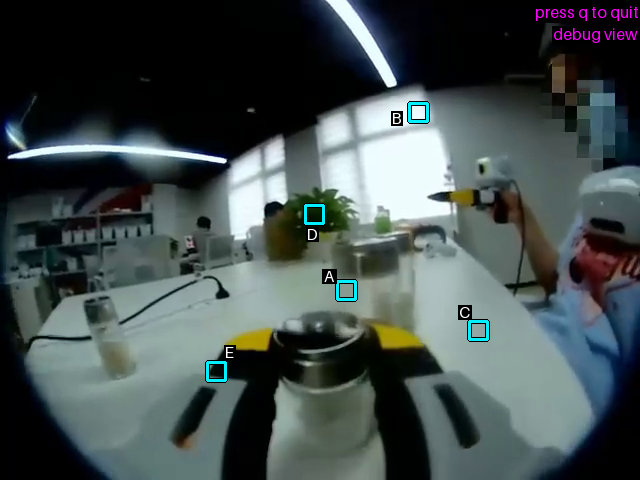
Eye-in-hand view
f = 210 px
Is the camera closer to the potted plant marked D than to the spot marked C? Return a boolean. false
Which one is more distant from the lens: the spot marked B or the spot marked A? the spot marked B
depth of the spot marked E 6.5 cm
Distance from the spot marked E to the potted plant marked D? 94.3 cm
